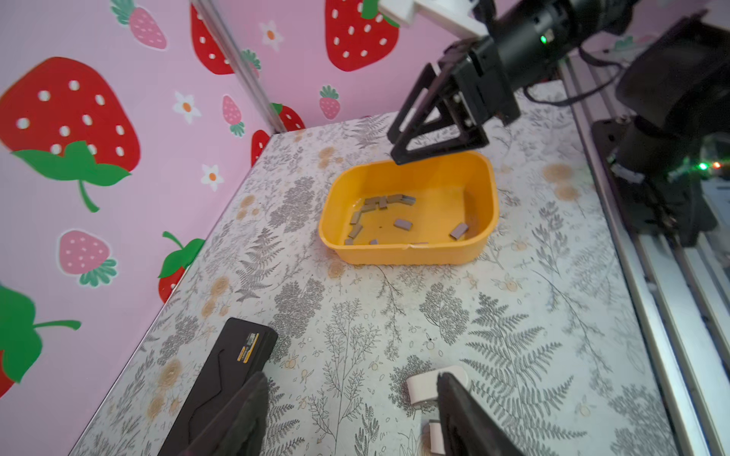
**Tell me which of the point at (x=446, y=23) and the point at (x=118, y=92) sits nearer to the lens. Answer in JSON.**
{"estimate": "point at (x=446, y=23)"}

**Give me the depth of the point at (x=165, y=127). [metres] Answer in JSON.**
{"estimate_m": 0.541}

**Tell me how much more distant the point at (x=311, y=188) is than the point at (x=611, y=429). [metres] Answer in JSON.**
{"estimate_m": 0.338}

**Where along the depth axis is the point at (x=614, y=54), counting from the camera? [metres] Answer in JSON.**
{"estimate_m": 0.468}

**i need the depth for the point at (x=268, y=413)
[metres] Answer in JSON.**
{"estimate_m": 0.328}

